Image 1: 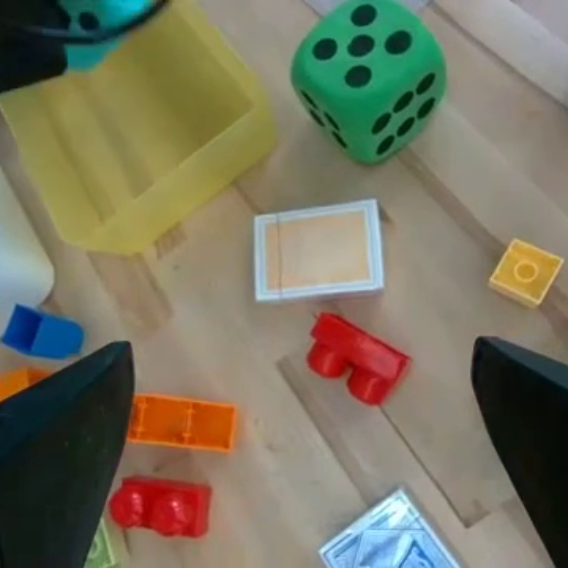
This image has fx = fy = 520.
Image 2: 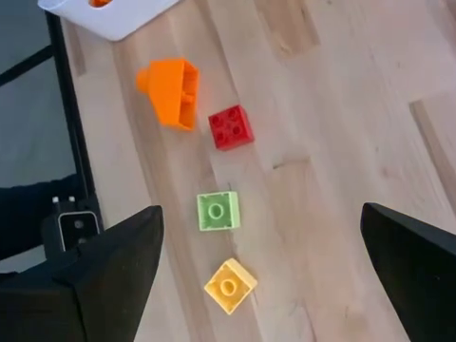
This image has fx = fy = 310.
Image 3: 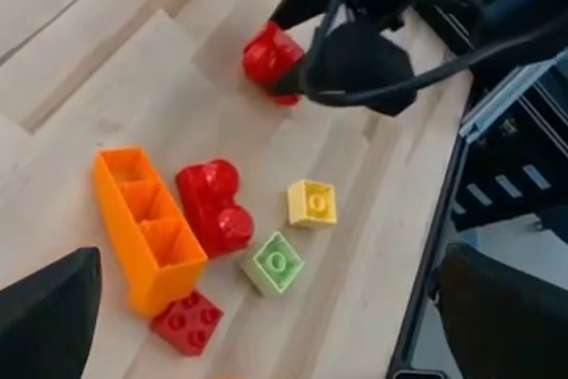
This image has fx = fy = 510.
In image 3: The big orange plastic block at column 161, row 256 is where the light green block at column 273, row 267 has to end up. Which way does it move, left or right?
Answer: left
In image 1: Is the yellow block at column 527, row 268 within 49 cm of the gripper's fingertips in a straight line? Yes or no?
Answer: Yes.
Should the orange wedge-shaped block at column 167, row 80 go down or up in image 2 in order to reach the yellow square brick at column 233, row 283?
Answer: down
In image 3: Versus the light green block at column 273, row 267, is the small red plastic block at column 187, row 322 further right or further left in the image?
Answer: left
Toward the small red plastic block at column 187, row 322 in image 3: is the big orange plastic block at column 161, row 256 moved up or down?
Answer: down
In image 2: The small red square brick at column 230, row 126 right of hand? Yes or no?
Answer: No.
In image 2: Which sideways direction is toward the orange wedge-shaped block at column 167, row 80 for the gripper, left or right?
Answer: left
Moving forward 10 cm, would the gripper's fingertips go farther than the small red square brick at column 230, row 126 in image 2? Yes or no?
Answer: No.
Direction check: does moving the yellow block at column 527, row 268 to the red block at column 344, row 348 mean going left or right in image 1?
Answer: left
